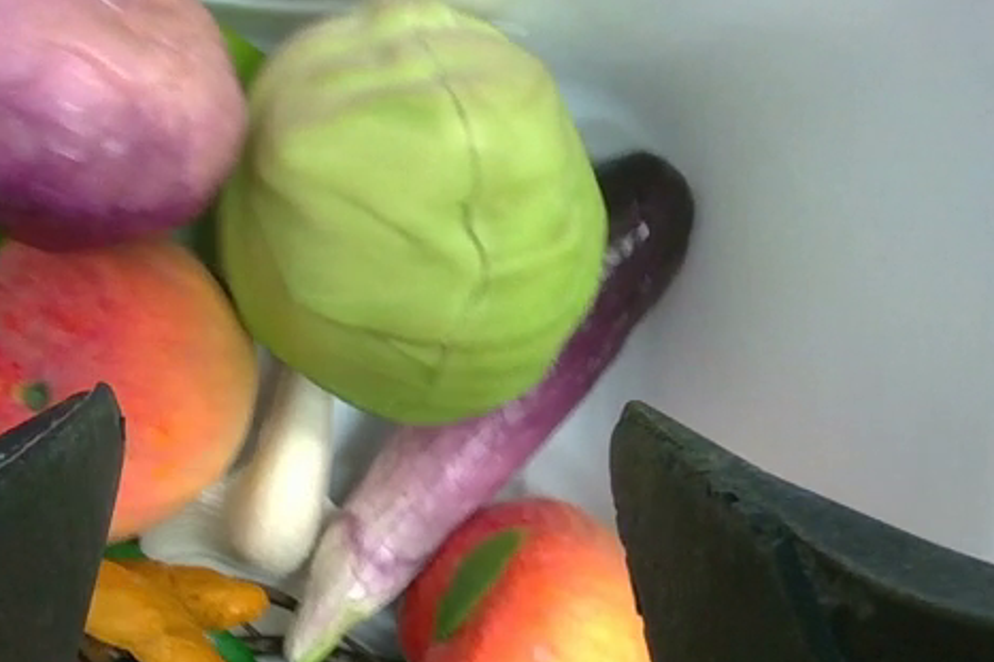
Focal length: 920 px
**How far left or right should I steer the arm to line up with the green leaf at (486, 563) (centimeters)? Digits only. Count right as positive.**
+3.1

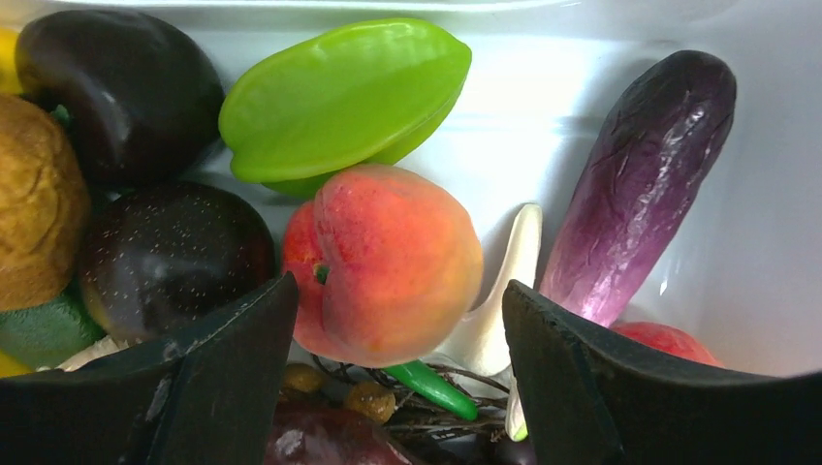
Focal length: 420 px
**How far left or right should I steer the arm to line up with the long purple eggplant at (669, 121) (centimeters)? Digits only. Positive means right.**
+9.8

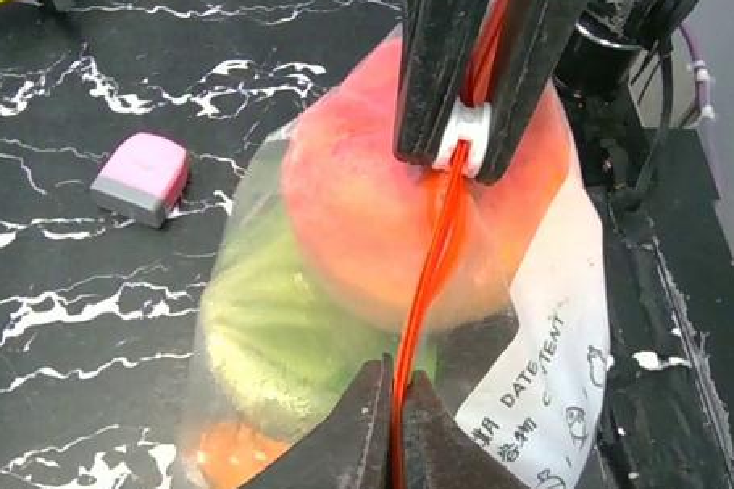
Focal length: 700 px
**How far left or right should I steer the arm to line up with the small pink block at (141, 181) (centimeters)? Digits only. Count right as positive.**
-15.9

